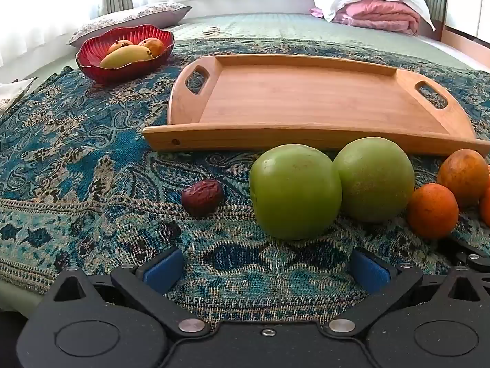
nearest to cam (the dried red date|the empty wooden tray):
the dried red date
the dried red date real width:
30 millimeters
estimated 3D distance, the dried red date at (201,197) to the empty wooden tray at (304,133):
104 millimeters
